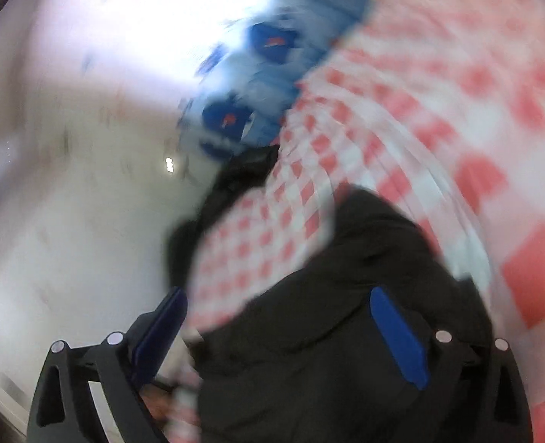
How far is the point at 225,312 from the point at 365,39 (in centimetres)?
98.1

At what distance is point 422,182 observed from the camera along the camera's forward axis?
239mm

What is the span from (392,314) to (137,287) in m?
1.212

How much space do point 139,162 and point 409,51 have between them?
145.0 centimetres

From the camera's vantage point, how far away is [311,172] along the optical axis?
630mm

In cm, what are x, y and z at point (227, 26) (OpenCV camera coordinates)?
(-18.9, -79.7, 69.8)

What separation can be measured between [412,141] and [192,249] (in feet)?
3.146

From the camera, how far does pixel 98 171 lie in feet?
4.193

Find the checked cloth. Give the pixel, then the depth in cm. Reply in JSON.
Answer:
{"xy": [450, 129], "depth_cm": 20.6}

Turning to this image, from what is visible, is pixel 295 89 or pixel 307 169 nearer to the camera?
pixel 307 169

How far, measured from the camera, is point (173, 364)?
0.607m

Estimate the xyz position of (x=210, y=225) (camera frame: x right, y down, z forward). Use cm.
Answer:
(-27.7, 1.7, 102.9)

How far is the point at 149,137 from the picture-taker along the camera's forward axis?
1150 millimetres

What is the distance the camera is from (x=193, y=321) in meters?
0.831

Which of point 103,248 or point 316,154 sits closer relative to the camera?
point 316,154

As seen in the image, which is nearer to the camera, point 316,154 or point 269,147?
point 316,154

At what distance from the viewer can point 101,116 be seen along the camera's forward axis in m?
1.028

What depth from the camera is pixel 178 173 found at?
1.304 m
